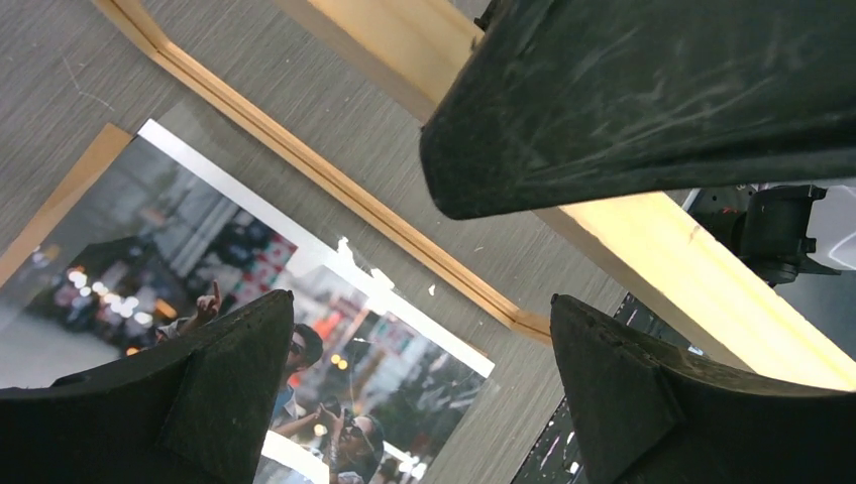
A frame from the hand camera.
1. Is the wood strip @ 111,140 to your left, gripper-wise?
Yes
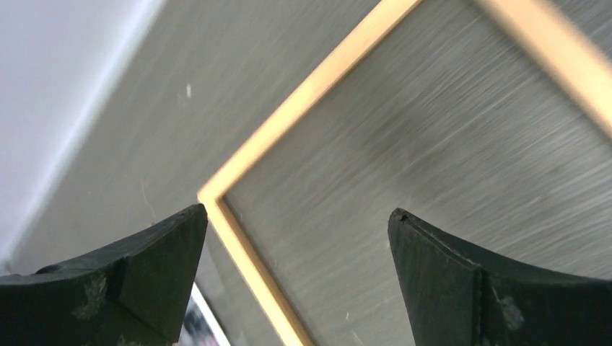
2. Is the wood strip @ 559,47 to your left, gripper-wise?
No
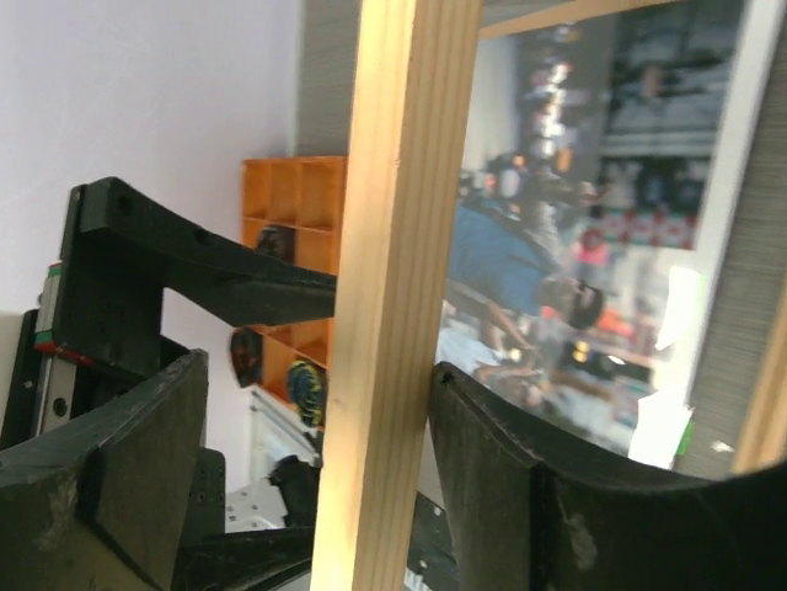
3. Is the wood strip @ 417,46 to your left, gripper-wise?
No
